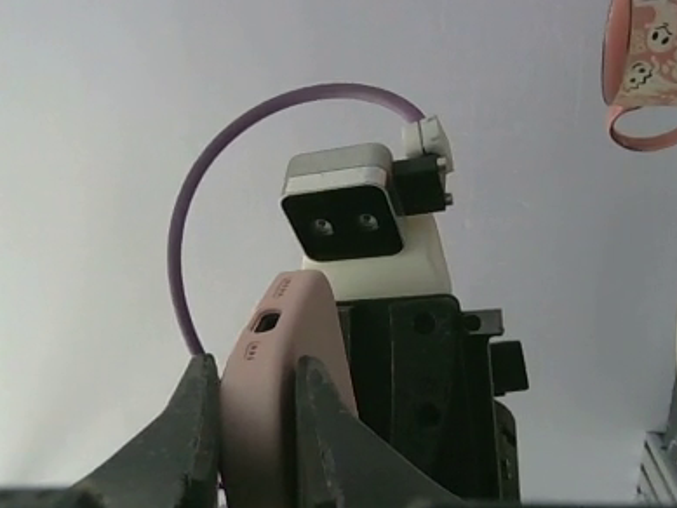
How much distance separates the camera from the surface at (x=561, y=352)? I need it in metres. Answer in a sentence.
In this image, the depth of the surface at (x=561, y=352) is roughly 0.784 metres.
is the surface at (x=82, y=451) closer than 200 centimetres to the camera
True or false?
True.
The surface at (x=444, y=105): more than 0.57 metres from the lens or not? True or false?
True.
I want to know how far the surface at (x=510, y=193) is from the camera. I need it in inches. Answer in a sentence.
The depth of the surface at (x=510, y=193) is 29.2 inches.
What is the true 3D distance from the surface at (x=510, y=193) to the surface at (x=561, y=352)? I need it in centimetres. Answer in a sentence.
Taking depth into account, the surface at (x=510, y=193) and the surface at (x=561, y=352) are 19.0 centimetres apart.
